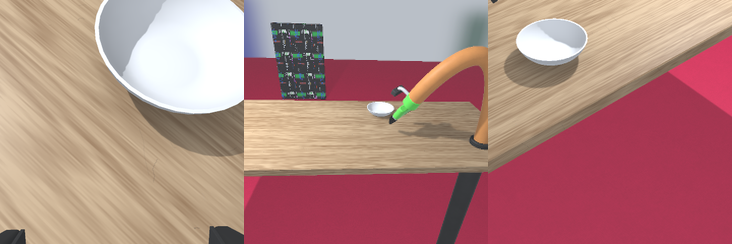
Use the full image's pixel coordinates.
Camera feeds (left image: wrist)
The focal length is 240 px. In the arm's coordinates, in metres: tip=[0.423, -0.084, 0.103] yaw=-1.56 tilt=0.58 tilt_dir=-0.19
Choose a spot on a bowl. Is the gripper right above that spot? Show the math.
Bowl: pixel (180, 52)
Going straight down, the gripper lands at: (109, 235)
Gap right in the image ≈ 0.068 m
Gap up in the image ≈ 0.156 m
Image right, in the arm's axes = (cos(yaw), sin(yaw)) = (cos(-1.56), sin(-1.56)) = (0.011, -1.000)
Image up, in the arm's axes = (-sin(yaw), cos(yaw)) = (1.000, 0.011)
Move = gap right × image right + gap up × image up = 0.068 × (0.011, -1.000) + 0.156 × (1.000, 0.011) = (0.157, -0.066) m
Goal = tip + move = (0.423, -0.084) + (0.157, -0.066) = (0.580, -0.150) m
Length of the move = √(0.157² + (-0.066)²) = 0.170 m
Lined up (within 0.02 m)? 0.170 ≥ 0.02, so no
